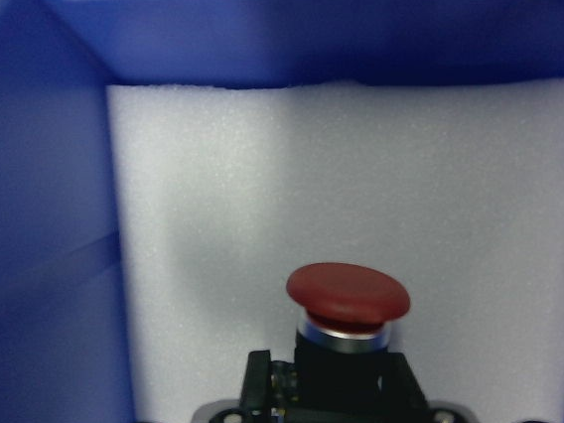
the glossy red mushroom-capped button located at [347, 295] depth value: 14 cm
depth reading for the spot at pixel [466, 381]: 18 cm
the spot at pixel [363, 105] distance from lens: 16 cm
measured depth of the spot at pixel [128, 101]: 17 cm
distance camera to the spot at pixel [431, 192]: 17 cm
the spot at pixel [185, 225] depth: 17 cm
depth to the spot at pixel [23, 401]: 12 cm
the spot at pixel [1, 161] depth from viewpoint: 11 cm
